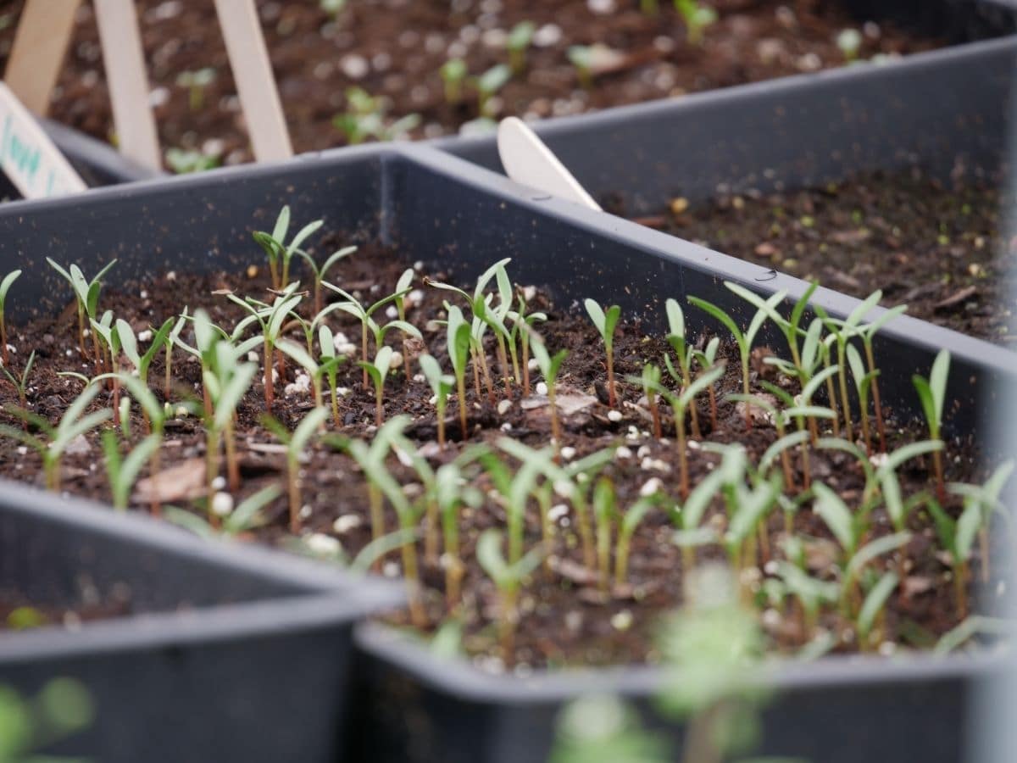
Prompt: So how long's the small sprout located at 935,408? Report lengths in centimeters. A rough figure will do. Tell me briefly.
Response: A ruler laid along the small sprout located at 935,408 would read about 3 centimetres.

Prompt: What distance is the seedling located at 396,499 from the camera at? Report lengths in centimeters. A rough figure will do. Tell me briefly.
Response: The distance between the lens and the seedling located at 396,499 is 38 centimetres.

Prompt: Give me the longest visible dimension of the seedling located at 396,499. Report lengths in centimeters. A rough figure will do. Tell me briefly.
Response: At full length, the seedling located at 396,499 measures close to 4 centimetres.

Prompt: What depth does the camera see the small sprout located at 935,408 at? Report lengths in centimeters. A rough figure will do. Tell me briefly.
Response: The range from the camera to the small sprout located at 935,408 is 41 centimetres.

